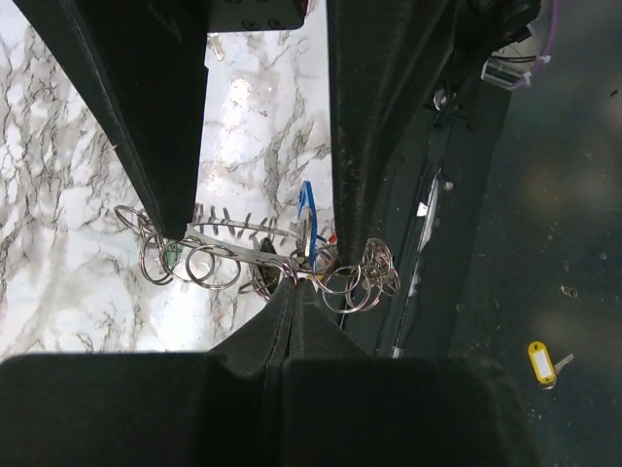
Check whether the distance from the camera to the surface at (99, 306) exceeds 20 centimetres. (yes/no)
Yes

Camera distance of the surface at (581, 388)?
Approximately 45.0 centimetres

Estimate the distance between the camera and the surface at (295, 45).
Approximately 42.1 centimetres

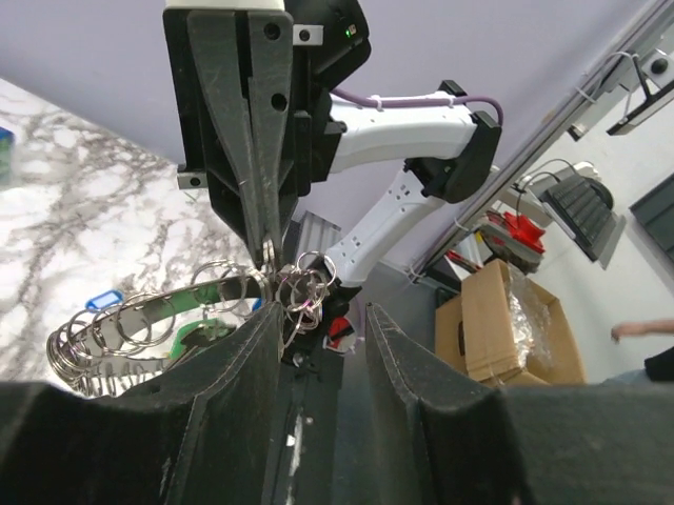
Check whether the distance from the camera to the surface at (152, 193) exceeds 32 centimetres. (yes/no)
Yes

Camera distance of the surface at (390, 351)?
Approximately 9.6 centimetres

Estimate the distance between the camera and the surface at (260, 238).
Approximately 18.4 centimetres

